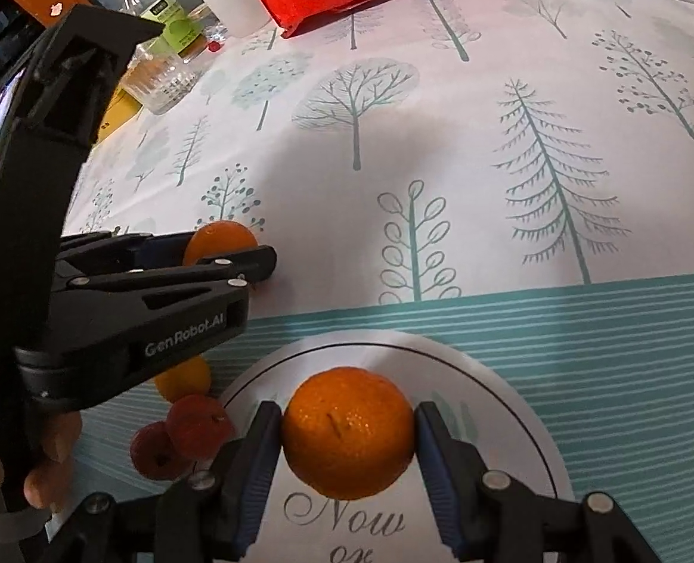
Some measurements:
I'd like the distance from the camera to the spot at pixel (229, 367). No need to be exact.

19 centimeters.

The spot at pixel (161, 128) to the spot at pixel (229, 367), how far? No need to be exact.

33 centimeters.

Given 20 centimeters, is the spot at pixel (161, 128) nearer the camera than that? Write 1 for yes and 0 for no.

0

